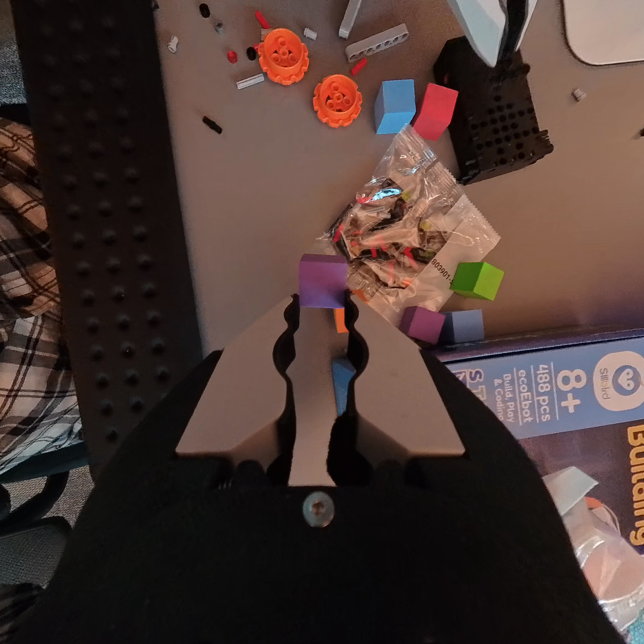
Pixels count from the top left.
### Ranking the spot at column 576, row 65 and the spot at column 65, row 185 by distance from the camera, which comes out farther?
spot at column 576, row 65

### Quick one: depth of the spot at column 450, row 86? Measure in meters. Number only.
0.222

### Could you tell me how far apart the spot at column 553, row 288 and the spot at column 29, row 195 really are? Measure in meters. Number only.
0.513

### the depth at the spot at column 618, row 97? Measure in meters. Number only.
0.245

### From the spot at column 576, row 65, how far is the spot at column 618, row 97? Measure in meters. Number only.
0.048

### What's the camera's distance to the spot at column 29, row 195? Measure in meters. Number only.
0.269

